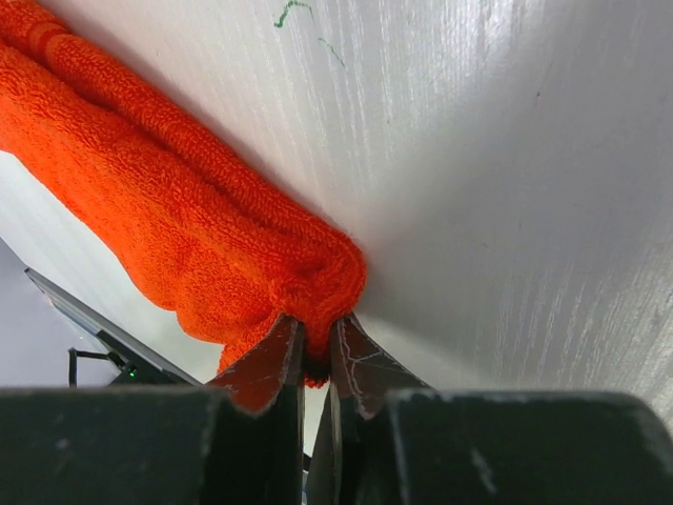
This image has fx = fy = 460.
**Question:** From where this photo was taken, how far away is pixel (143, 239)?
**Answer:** 176 mm

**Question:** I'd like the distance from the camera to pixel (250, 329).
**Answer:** 173 mm

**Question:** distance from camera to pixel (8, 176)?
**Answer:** 330 mm

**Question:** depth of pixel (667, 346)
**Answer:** 90 mm

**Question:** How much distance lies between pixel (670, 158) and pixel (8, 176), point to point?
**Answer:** 396 mm

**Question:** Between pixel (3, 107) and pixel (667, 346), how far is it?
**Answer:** 214 mm

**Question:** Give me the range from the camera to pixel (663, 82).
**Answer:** 63 mm

